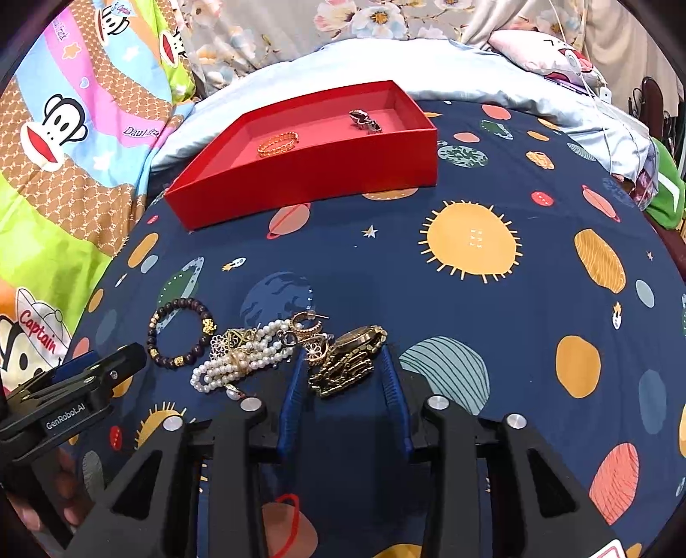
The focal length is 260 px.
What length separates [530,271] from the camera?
13.5cm

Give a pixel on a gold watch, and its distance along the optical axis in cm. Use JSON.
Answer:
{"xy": [349, 362], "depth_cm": 11.9}

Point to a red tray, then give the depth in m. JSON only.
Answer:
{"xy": [308, 180], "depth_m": 0.195}

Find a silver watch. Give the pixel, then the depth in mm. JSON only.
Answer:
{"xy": [364, 119], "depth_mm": 289}

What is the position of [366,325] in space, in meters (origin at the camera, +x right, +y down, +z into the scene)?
(0.012, 0.019, 0.140)

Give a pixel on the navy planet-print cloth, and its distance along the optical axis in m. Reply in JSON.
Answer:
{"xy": [471, 301], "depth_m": 0.135}

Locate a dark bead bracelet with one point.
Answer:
(180, 332)

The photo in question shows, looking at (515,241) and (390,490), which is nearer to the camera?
(390,490)

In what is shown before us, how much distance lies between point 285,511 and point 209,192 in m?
0.23

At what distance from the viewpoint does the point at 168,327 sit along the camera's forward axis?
0.555 ft

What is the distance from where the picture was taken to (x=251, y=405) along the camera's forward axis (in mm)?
74

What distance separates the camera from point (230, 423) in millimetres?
65

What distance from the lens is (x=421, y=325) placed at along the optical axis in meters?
0.13

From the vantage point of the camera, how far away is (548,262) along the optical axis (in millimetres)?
135

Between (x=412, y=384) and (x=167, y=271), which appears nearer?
(x=412, y=384)

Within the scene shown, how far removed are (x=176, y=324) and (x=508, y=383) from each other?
21.5cm

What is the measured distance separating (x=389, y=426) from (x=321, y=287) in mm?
90

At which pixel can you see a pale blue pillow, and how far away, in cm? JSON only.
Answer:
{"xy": [386, 64], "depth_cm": 50.1}

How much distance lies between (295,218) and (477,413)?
7.27 inches

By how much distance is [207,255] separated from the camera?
20.7 cm

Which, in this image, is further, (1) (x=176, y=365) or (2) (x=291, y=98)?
(2) (x=291, y=98)

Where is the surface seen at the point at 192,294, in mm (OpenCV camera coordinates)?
(-119, 4, 183)

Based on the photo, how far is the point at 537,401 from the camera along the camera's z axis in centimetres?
9.5
